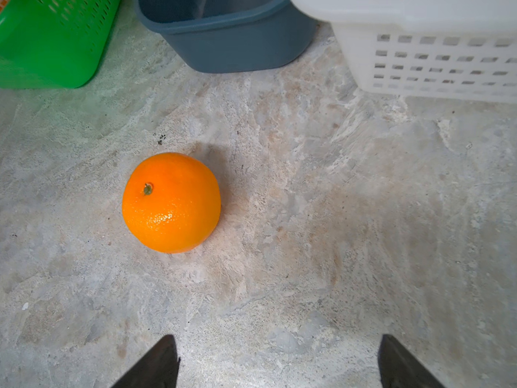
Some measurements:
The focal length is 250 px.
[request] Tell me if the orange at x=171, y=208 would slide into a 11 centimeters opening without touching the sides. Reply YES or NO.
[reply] YES
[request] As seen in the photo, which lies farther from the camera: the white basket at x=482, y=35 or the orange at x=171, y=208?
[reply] the orange
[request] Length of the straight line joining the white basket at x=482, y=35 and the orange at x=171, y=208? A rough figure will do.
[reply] 19 centimeters
